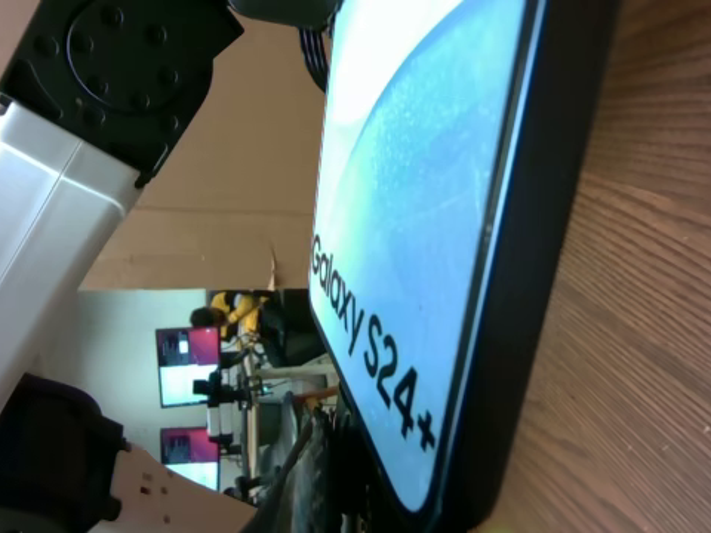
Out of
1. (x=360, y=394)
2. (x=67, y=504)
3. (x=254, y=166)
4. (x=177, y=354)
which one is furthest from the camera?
(x=177, y=354)

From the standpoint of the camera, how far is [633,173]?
25.9 cm

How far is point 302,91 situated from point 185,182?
253mm

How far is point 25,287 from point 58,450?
13.1cm

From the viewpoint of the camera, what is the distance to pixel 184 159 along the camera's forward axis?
2.652 feet

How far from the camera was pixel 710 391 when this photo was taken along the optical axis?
0.219m

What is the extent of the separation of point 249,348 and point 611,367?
3.181 meters

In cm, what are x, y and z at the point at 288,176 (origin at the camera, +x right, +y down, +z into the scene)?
(-11.9, -15.9, 85.9)

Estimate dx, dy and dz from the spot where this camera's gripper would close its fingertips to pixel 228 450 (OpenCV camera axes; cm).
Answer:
(-74.8, 105.5, 275.8)

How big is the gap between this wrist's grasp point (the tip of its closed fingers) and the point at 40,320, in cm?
17.9

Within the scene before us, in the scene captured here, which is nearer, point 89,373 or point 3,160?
point 3,160

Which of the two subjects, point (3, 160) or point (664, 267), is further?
point (664, 267)

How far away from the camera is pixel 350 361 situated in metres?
0.079

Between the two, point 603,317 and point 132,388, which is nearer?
point 603,317

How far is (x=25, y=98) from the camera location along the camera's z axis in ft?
0.549

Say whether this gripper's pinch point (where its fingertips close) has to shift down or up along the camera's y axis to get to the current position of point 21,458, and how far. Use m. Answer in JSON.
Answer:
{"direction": "down", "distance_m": 0.069}

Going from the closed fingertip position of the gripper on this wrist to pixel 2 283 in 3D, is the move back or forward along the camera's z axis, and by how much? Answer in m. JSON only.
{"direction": "forward", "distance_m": 0.101}

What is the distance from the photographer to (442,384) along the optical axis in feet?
0.165

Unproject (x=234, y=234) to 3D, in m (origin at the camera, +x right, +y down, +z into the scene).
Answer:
(-0.216, -0.057, 0.868)

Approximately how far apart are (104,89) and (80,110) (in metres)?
0.012

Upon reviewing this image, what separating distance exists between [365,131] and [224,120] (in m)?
0.790

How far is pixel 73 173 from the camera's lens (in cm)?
18.1

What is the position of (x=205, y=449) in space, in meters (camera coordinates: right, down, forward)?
(-1.015, 1.239, 3.274)

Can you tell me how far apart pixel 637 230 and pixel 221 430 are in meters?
2.866

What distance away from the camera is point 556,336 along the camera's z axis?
0.319 metres

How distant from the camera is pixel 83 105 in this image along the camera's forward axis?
17.0 cm

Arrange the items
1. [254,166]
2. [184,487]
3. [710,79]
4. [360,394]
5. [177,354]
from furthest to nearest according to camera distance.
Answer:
1. [177,354]
2. [254,166]
3. [184,487]
4. [710,79]
5. [360,394]
